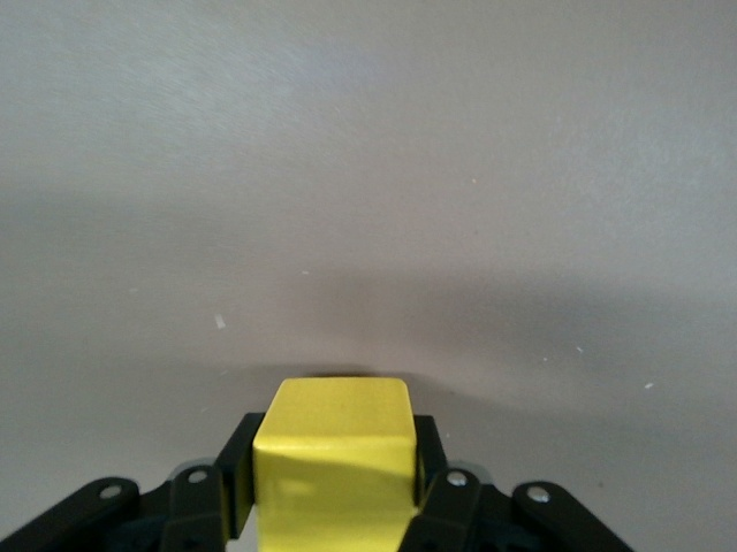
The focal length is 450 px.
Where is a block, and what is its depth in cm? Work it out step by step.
Position in the image: (336, 442)
Opposite edges: (255, 464), (415, 464)
Size in the image = 415 - 255 = 160 px
Physical size ~ 4.7 cm
Distance from the camera = focal length * physical size / size in the image = 450 * 4.7 / 160 = 13.2 cm
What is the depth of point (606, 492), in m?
0.21
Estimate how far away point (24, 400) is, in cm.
20.3
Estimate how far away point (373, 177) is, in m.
0.18
